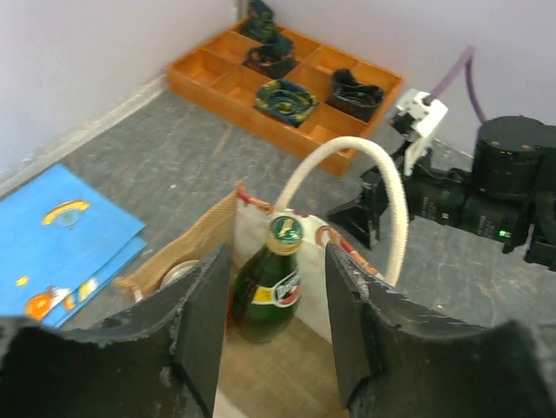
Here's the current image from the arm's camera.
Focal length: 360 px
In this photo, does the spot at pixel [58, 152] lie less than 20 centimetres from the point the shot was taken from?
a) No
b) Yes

a)

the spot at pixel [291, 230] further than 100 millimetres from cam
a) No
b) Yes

b)

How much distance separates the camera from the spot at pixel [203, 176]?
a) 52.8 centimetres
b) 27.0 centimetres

a)

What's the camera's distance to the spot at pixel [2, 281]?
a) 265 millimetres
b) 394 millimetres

b)

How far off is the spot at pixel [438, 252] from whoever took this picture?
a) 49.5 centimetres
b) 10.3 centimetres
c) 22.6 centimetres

a)

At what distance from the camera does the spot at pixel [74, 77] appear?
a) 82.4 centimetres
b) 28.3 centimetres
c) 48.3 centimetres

c)

